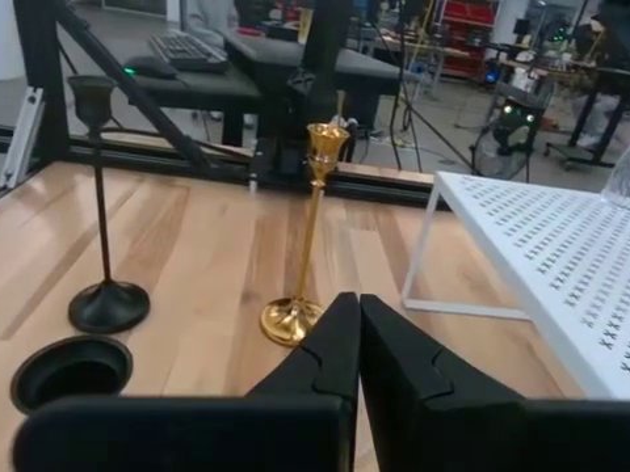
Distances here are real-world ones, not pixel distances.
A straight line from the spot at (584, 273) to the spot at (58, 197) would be 58.1 centimetres long.
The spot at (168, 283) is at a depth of 43.4 centimetres.
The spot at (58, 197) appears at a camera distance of 55.1 centimetres.
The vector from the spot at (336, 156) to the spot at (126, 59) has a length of 81.9 centimetres.
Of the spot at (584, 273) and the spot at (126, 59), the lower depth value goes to the spot at (584, 273).
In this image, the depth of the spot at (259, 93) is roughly 100.7 centimetres.
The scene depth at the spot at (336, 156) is 32.8 centimetres.
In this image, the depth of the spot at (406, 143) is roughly 348.6 centimetres.
